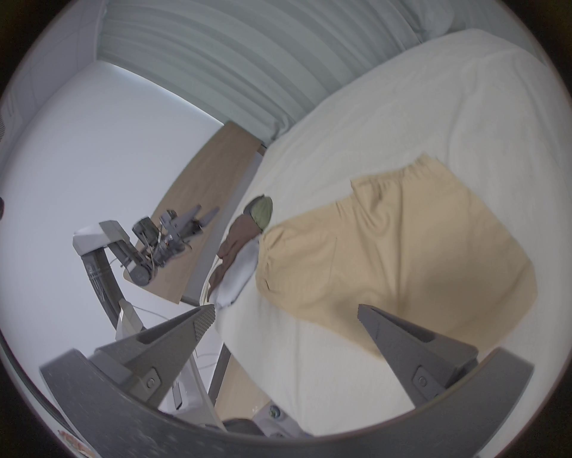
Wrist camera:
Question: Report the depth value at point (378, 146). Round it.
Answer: It's about 31 cm away.

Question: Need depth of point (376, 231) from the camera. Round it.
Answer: Somewhere near 20 cm.

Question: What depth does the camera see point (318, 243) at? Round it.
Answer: I'd say 30 cm.

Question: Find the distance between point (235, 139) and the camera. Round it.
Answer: The depth is 122 cm.

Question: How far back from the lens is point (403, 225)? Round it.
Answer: The camera is 19 cm from point (403, 225).

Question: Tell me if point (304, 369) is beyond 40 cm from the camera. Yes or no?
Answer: No

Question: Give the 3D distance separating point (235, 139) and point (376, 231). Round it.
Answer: About 142 cm apart.

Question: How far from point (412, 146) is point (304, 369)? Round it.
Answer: About 45 cm.

